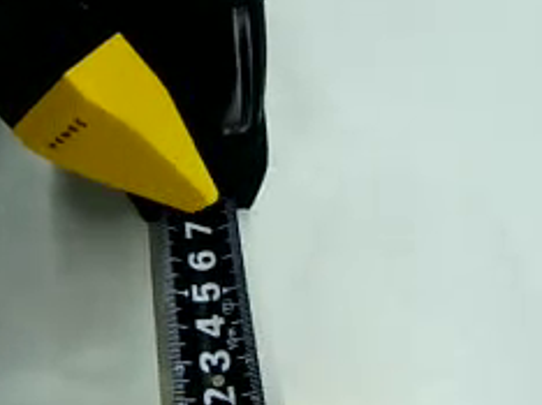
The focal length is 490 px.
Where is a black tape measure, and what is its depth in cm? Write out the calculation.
Location: (207, 339)
Endpoints: (160, 349), (254, 335)
Size in pixels = √((254 - 160)² + (349 - 335)²) = 95 px
Physical size ≈ 2.5 cm
Distance = focal length · physical size / size in pixels = 490 · 2.5 / 95 = 12.9 cm
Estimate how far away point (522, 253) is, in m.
0.146
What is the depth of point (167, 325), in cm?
12.5
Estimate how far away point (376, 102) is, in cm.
18.0
